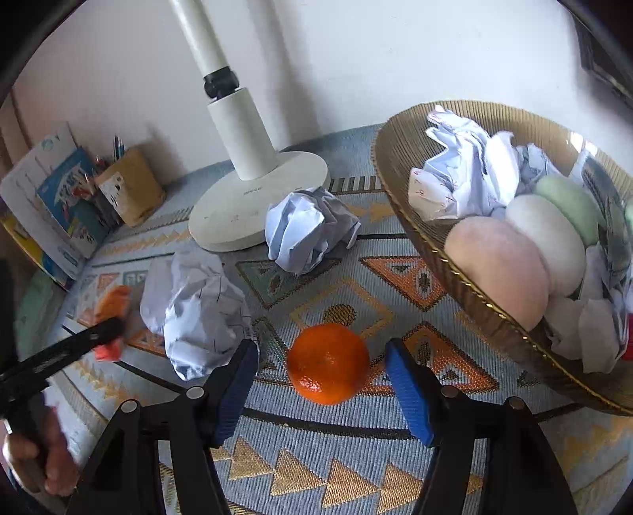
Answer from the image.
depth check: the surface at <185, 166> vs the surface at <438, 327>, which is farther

The surface at <185, 166>

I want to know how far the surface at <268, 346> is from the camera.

Approximately 14.3 cm

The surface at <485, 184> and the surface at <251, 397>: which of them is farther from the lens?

The surface at <251, 397>

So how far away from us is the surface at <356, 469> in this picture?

Approximately 9.0 cm

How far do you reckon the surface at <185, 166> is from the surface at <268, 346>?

Approximately 35.2 cm

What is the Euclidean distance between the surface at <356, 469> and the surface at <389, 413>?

Approximately 3.3 cm

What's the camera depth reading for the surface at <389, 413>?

Approximately 10.4 cm

